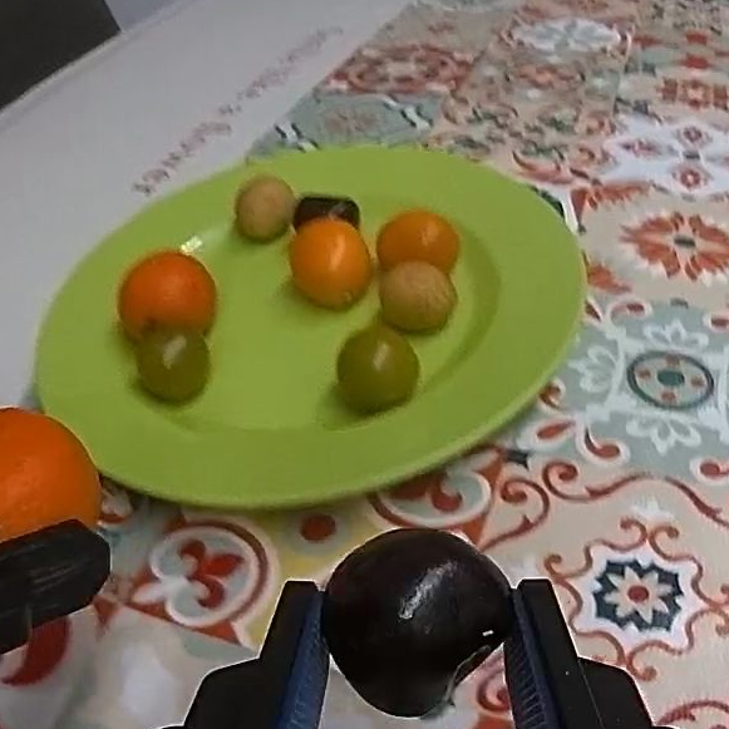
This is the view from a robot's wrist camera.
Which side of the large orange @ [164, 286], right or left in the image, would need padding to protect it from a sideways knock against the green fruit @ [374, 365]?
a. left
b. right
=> b
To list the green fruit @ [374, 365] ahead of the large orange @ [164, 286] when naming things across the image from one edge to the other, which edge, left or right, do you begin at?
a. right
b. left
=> a
